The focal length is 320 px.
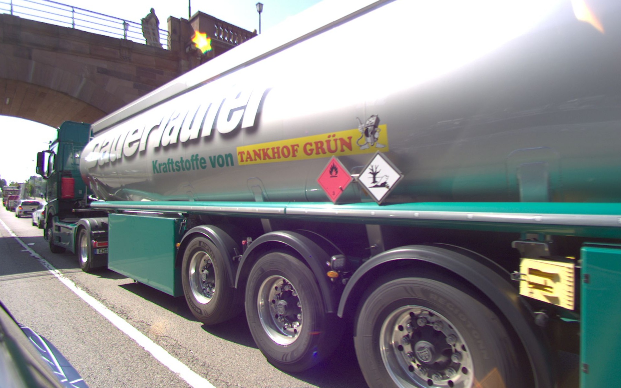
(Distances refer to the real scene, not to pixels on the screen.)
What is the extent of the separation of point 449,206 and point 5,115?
68.9 feet

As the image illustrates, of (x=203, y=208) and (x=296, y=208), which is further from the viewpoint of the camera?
(x=203, y=208)

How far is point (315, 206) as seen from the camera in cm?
258

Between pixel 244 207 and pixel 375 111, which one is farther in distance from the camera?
pixel 244 207

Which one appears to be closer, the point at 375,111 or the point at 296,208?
the point at 375,111

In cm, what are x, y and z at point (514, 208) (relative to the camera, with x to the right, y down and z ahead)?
(107, 8, 166)

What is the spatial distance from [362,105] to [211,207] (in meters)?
2.00

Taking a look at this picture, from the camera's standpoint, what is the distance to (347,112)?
8.07 ft

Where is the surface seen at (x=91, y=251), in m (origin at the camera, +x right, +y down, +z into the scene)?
(-4.71, 1.24, 7.10)

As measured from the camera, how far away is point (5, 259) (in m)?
8.69

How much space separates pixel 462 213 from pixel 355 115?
1024 mm

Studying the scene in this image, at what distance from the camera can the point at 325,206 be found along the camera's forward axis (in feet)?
8.16

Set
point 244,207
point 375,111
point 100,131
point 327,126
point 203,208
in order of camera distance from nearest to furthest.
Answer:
1. point 375,111
2. point 327,126
3. point 244,207
4. point 203,208
5. point 100,131

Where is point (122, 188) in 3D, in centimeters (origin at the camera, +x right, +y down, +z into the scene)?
(-333, -9, 587)

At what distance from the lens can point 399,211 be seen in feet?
6.74

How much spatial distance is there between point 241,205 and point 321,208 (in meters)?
1.00

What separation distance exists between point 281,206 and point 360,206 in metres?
0.79

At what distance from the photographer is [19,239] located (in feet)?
43.6

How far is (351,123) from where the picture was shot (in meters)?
2.42

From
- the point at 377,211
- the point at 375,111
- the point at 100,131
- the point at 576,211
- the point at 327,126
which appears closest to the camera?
the point at 576,211

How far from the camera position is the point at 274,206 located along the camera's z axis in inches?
112

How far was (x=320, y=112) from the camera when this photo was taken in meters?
2.64

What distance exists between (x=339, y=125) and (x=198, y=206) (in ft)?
6.63
